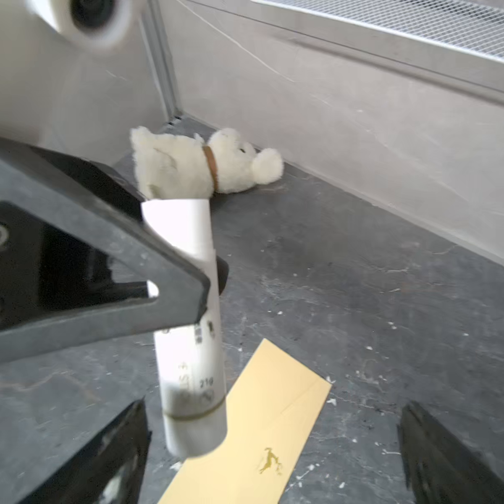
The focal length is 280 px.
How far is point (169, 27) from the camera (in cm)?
62.9
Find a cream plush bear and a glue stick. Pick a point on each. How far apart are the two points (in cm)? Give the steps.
Cream plush bear: pixel (180, 169), depth ≈ 46.8 cm
Glue stick: pixel (189, 345), depth ≈ 10.0 cm
Gap across the image ≈ 20.4 cm
Depth gap = 46.8 − 10.0 = 36.8 cm
Straight-line distance = √(gap across the image² + depth gap²) = √(20.4² + 36.8²) = 42.1 cm
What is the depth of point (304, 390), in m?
0.371
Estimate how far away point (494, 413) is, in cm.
36.4
